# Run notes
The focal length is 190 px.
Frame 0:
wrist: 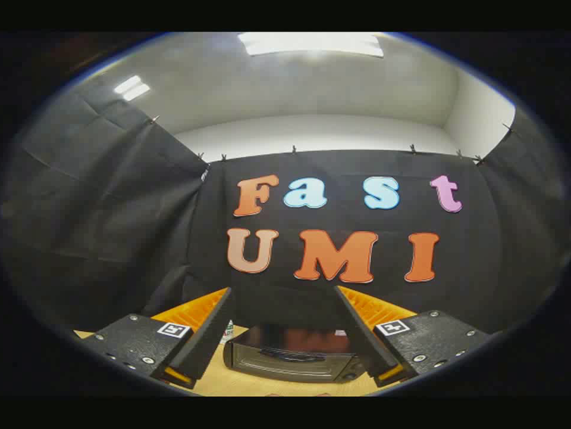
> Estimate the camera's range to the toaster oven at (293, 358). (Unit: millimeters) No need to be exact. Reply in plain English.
The range from the camera to the toaster oven at (293, 358) is 389 mm.
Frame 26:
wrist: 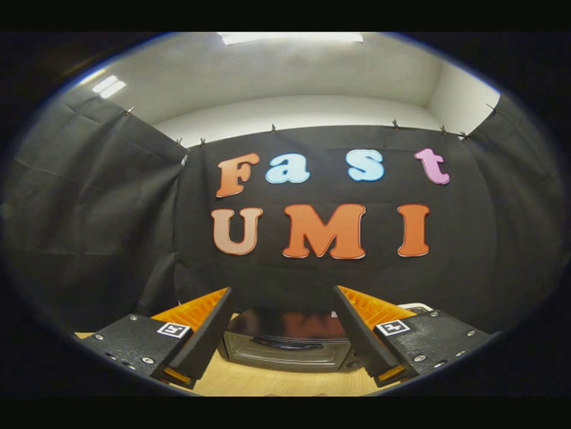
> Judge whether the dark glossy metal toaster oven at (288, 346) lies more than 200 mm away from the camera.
Yes
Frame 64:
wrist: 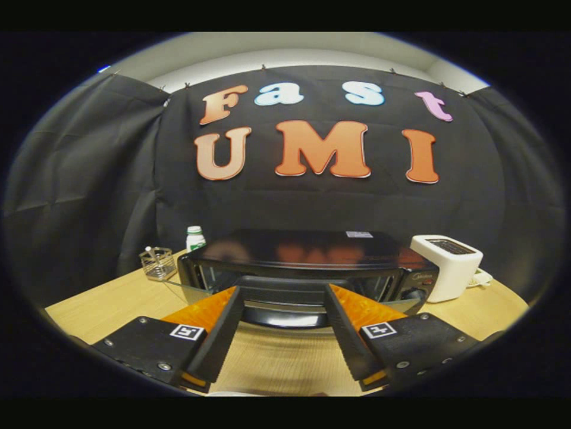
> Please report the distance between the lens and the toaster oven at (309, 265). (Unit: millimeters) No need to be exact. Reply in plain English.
The distance between the lens and the toaster oven at (309, 265) is 240 mm.
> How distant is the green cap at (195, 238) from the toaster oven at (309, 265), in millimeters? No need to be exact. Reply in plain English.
In the real scene, the toaster oven at (309, 265) and the green cap at (195, 238) are separated by 474 mm, point to point.
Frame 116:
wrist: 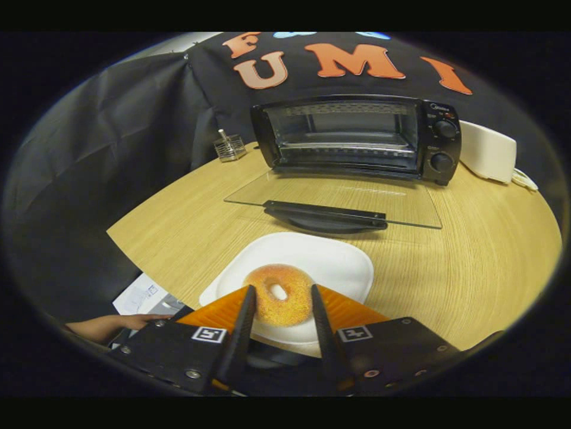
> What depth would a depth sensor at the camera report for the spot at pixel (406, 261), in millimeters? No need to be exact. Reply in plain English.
Measured from the camera, the spot at pixel (406, 261) is 183 mm away.
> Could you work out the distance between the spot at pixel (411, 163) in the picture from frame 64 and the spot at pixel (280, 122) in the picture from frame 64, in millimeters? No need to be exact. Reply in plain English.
A straight line from the spot at pixel (411, 163) in the picture from frame 64 to the spot at pixel (280, 122) in the picture from frame 64 would be 591 mm long.
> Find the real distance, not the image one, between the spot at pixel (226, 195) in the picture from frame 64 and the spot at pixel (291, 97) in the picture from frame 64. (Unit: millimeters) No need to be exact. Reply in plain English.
The vector from the spot at pixel (226, 195) in the picture from frame 64 to the spot at pixel (291, 97) in the picture from frame 64 has a length of 619 mm.
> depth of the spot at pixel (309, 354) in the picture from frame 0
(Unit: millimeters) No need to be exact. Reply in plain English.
The picture puts the spot at pixel (309, 354) in the picture from frame 0 at a depth of 409 mm.
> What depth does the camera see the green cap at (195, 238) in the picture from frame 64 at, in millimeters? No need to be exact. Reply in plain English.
From the lens, the green cap at (195, 238) in the picture from frame 64 is about 584 mm away.
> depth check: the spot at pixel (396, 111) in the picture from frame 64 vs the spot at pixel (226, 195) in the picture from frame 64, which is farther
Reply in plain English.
Out of the spot at pixel (396, 111) in the picture from frame 64 and the spot at pixel (226, 195) in the picture from frame 64, the one further from the camera is the spot at pixel (226, 195) in the picture from frame 64.
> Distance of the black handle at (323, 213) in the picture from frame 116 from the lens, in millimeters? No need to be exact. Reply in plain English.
The black handle at (323, 213) in the picture from frame 116 is at a depth of 230 mm.
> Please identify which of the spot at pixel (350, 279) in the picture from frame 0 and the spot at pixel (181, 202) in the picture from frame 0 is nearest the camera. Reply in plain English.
Between the spot at pixel (350, 279) in the picture from frame 0 and the spot at pixel (181, 202) in the picture from frame 0, the one that comes first in depth is the spot at pixel (350, 279) in the picture from frame 0.
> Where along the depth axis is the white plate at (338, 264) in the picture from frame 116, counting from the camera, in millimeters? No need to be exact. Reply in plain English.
Along the camera's viewing axis, the white plate at (338, 264) in the picture from frame 116 is 202 mm out.
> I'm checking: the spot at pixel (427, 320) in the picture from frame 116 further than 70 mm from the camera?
Yes
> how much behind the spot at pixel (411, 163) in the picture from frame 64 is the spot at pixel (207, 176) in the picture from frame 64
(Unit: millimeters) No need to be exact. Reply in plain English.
Relative to the spot at pixel (411, 163) in the picture from frame 64, the spot at pixel (207, 176) in the picture from frame 64 is further back by 255 mm.
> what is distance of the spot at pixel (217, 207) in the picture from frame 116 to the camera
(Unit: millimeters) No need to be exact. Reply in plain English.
Seen from the camera, the spot at pixel (217, 207) in the picture from frame 116 lies at a depth of 397 mm.
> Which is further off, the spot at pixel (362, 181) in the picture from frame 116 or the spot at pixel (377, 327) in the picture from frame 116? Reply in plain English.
Of the pair the spot at pixel (362, 181) in the picture from frame 116 and the spot at pixel (377, 327) in the picture from frame 116, the one farther out is the spot at pixel (362, 181) in the picture from frame 116.
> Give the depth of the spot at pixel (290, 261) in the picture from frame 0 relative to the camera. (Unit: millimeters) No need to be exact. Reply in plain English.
Seen from the camera, the spot at pixel (290, 261) in the picture from frame 0 lies at a depth of 954 mm.
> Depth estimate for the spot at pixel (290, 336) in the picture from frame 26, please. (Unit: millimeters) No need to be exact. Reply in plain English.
Along the camera's viewing axis, the spot at pixel (290, 336) in the picture from frame 26 is 432 mm out.
